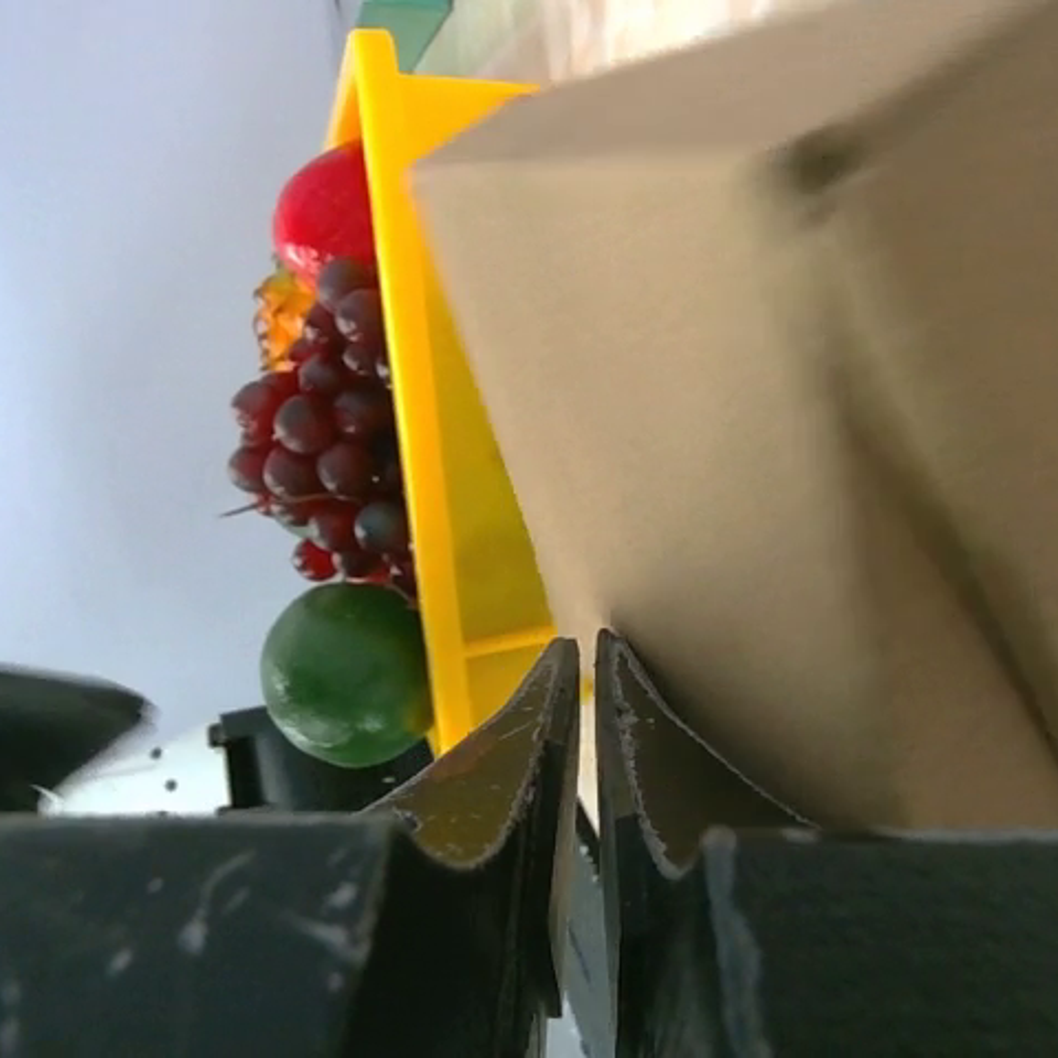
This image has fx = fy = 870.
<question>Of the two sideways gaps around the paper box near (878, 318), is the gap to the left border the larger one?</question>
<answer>yes</answer>
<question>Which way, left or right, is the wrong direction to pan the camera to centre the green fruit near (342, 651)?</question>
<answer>right</answer>
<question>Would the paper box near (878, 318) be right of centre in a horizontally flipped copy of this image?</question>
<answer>no</answer>
